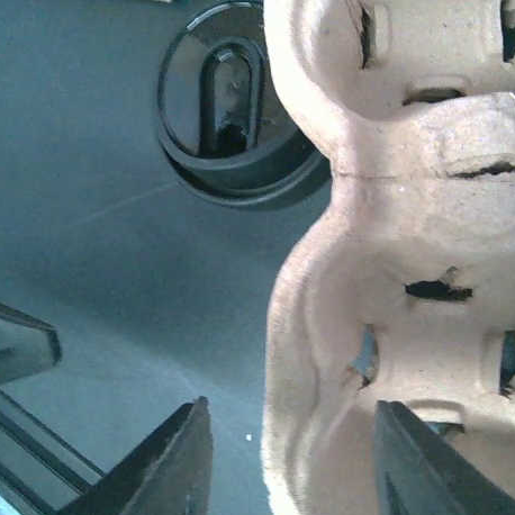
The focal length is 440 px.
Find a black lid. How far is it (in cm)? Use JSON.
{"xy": [231, 139], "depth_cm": 16.8}
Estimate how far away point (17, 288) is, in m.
0.26
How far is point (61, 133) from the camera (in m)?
0.24
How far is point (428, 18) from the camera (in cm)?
14.1
